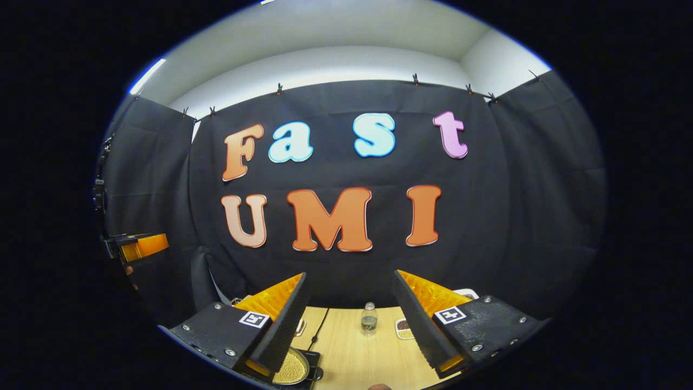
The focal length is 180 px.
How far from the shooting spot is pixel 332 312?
26.22 inches

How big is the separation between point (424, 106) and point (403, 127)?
18.9 cm

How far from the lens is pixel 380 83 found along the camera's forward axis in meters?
0.65

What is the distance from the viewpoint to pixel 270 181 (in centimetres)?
72.4

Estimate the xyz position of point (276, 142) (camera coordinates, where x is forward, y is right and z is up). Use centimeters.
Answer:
(70.4, -32.1, 28.9)

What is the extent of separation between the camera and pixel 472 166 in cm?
67.0

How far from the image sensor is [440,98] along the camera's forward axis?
64.4 centimetres

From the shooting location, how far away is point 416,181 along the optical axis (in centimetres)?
68.7

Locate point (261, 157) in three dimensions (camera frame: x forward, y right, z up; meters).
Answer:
(0.716, -0.399, 0.219)

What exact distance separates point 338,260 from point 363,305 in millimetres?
342

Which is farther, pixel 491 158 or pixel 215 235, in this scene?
pixel 215 235

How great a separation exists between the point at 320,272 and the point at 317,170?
51.9 centimetres

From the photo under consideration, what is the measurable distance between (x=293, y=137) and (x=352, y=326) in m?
0.98

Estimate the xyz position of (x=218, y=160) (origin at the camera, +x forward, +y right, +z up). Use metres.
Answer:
(0.727, -0.695, 0.235)

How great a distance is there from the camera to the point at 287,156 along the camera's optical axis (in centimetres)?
71.5

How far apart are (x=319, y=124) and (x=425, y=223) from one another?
67.2cm

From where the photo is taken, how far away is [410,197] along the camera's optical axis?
68.6 cm

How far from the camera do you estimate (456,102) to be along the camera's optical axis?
640mm

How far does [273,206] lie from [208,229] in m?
0.53
